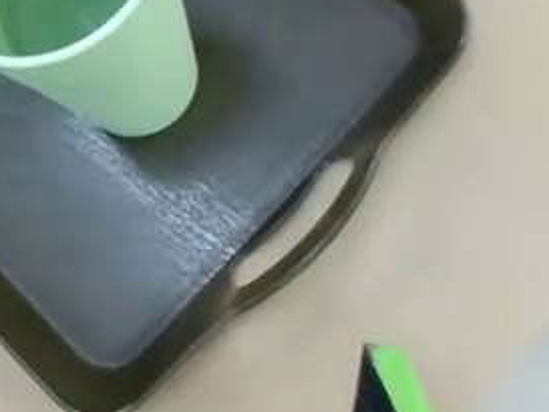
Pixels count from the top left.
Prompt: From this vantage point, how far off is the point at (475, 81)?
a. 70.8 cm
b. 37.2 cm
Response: b. 37.2 cm

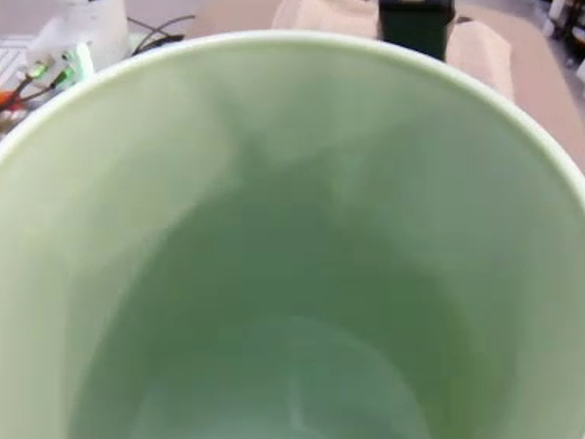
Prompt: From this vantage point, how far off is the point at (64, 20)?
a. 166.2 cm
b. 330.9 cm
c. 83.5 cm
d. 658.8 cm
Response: c. 83.5 cm

